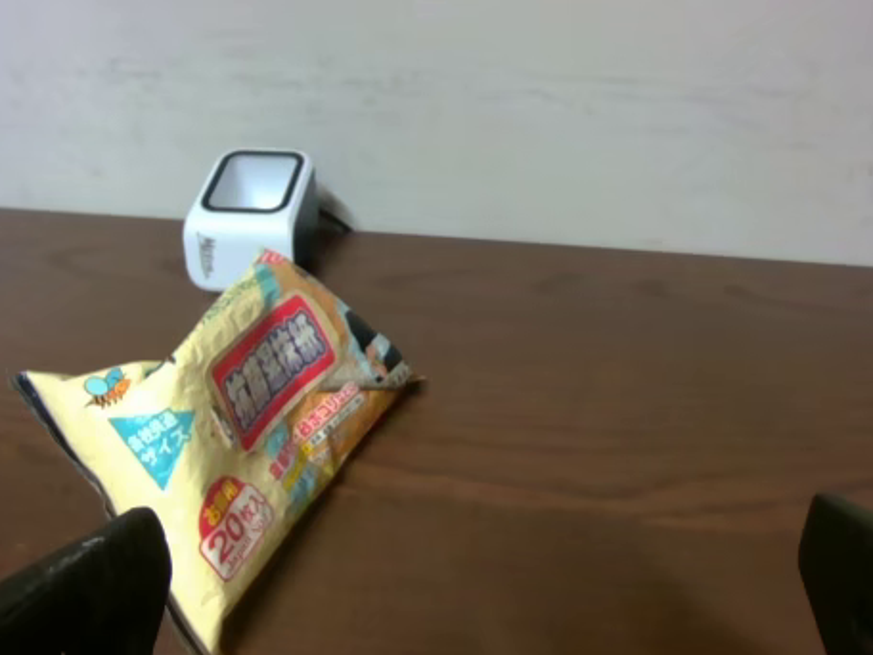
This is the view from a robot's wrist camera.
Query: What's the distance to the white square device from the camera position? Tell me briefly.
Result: I'd estimate 503 millimetres.
